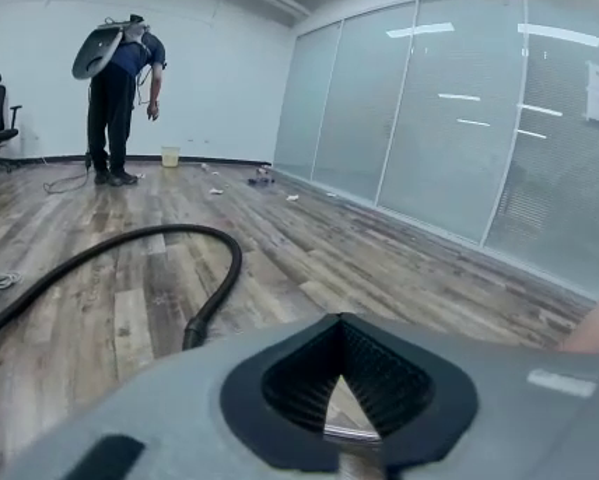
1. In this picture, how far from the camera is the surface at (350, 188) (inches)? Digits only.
93.7
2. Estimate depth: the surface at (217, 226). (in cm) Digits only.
116.7
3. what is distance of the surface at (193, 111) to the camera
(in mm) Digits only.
2697
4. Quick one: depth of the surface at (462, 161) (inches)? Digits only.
53.5
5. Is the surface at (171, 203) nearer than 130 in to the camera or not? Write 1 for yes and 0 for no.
1
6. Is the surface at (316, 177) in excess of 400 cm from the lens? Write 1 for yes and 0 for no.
0
